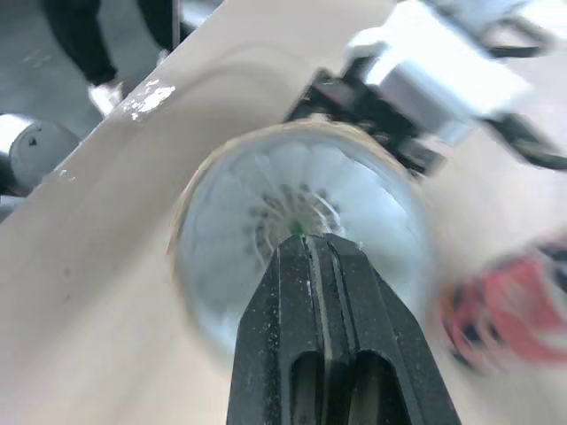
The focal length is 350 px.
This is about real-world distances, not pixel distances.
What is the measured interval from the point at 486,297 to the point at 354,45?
16.3 cm

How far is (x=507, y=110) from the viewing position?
0.360ft

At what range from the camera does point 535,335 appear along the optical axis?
17.6 centimetres

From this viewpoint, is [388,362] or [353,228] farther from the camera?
[353,228]

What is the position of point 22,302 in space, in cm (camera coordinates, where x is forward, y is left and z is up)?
(19.3, 14.8, -4.9)

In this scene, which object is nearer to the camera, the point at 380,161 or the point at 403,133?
the point at 380,161

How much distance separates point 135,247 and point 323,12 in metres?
0.304

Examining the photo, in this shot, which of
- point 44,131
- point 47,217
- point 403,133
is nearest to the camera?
point 403,133

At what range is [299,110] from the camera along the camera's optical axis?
172mm

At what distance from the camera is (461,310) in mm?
226

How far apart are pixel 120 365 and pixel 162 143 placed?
0.150m

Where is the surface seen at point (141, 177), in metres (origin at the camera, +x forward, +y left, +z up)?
(0.239, 0.100, 0.026)

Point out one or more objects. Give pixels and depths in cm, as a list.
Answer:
- white shuttlecock (257, 195): 12.0 cm

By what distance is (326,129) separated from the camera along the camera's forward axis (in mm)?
109

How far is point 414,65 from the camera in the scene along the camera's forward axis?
0.115 meters

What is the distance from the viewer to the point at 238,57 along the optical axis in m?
0.304

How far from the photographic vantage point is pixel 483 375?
23.8 centimetres

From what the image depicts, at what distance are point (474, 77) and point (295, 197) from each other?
70 millimetres
